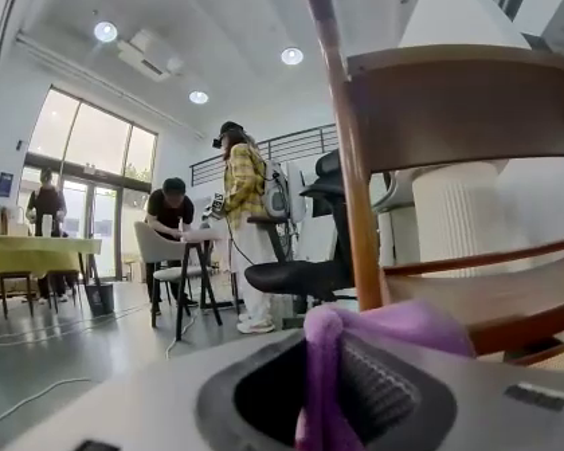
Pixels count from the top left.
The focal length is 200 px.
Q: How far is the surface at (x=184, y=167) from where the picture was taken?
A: Approx. 609.6 cm.
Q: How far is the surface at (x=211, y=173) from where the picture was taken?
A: Approx. 597.1 cm.
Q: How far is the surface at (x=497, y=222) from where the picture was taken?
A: Approx. 36.9 cm.
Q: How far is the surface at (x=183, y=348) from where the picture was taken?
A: Approx. 99.7 cm.
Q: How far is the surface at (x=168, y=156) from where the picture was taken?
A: Approx. 562.1 cm.
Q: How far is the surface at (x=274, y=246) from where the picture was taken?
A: Approx. 115.4 cm.
